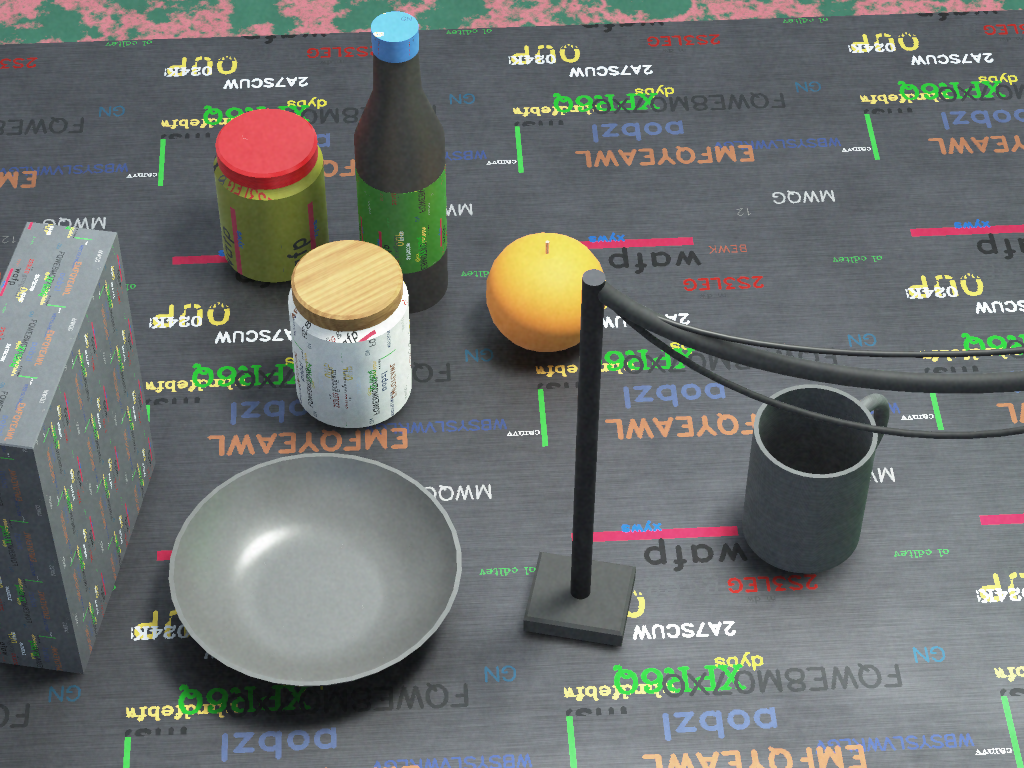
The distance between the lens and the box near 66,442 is 1.35 meters.
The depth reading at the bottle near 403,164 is 1.54 meters.
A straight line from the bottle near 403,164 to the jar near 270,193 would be 0.11 meters long.
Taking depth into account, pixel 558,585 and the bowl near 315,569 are 0.15 meters apart.
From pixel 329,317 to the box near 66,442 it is 0.22 meters.
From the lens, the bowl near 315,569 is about 1.49 meters away.
